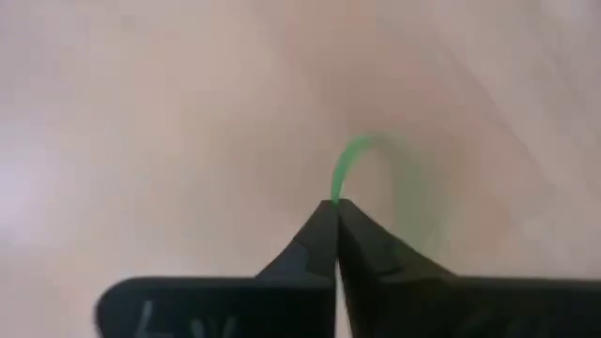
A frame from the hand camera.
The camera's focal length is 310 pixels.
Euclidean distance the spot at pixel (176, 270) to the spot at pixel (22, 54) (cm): 11
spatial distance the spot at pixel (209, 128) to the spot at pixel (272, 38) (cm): 4
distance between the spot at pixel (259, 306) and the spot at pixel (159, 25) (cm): 12
